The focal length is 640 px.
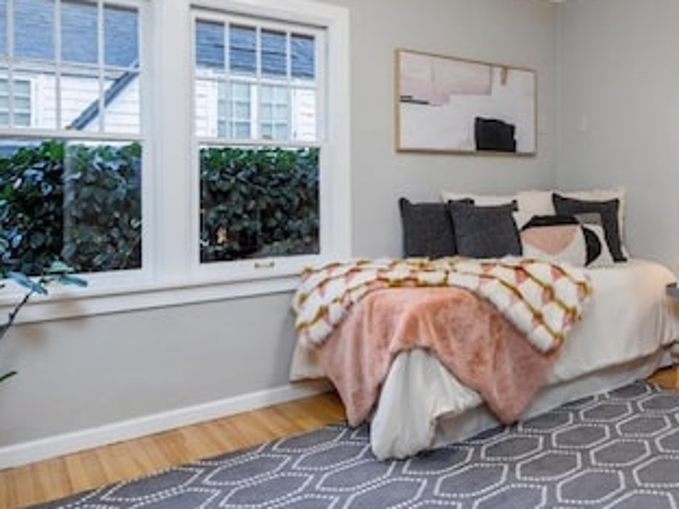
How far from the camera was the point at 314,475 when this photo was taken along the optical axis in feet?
8.58

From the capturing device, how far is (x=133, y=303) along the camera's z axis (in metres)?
3.11

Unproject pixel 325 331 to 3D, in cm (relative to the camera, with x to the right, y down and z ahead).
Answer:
(-4, 35, 306)

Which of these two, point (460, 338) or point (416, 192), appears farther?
point (416, 192)

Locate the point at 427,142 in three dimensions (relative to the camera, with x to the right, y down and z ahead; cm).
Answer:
(55, -69, 382)

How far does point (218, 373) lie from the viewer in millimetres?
3331

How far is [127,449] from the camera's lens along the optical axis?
305 cm

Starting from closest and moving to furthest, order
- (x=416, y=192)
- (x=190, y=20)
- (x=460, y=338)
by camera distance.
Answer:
(x=460, y=338), (x=190, y=20), (x=416, y=192)

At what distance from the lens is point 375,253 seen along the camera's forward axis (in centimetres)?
369

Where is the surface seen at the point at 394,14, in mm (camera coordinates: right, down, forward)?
(331, -1413, 3644)

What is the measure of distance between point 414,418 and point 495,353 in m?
0.45

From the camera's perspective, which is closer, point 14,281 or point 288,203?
point 14,281

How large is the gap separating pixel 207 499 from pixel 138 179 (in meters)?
1.47

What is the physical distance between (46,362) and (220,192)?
103 cm

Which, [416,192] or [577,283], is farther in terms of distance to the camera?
[416,192]

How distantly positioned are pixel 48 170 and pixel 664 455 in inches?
113

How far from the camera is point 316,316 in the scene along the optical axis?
311 centimetres

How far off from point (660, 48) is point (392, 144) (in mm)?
1773

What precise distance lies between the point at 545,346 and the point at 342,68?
6.05 ft

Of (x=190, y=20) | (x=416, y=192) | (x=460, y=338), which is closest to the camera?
(x=460, y=338)

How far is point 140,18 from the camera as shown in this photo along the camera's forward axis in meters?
3.12

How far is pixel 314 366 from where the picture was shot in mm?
3431

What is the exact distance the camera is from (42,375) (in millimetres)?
2978
